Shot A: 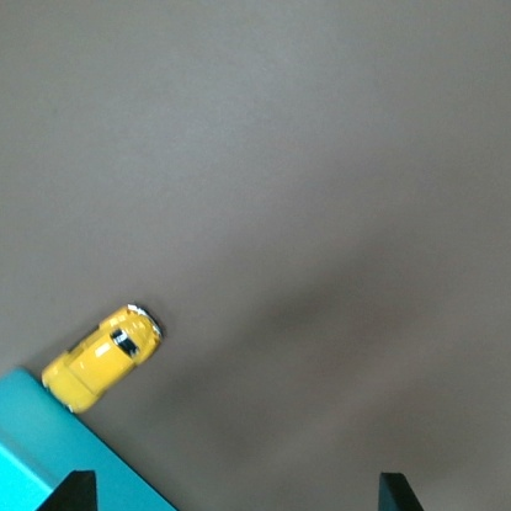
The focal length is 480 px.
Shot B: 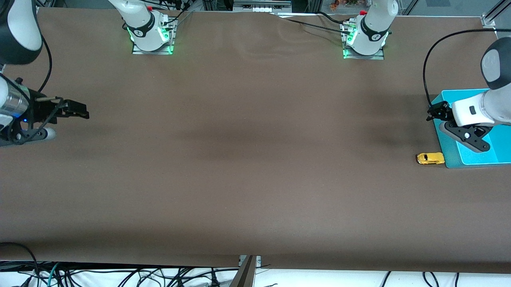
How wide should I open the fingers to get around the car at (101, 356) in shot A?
About 4.3cm.
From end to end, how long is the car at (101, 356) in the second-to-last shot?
About 10.8cm.
